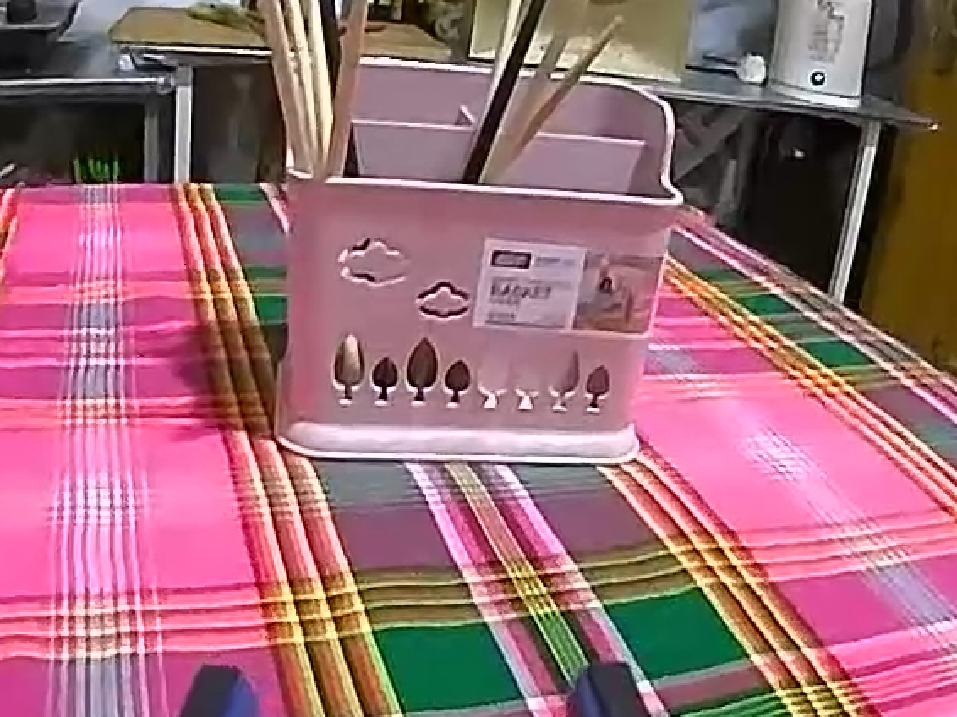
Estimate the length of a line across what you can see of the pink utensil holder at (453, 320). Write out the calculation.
Actual size ≈ 13.8 cm
Opposite edges: (289, 255), (661, 274)
Apparent size = √((661 - 289)² + (274 - 255)²) = 372 px
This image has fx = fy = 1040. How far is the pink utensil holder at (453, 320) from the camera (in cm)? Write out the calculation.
Depth = focal length × actual size / apparent size = 1040 × 13.8 / 372 = 38.6 cm
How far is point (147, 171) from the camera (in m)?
1.27
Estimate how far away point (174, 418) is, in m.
0.42
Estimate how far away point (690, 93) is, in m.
1.31
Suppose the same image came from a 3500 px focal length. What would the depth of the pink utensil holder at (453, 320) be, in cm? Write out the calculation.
Depth = focal length × actual size / apparent size = 3500 × 13.8 / 372 = 129.8 cm
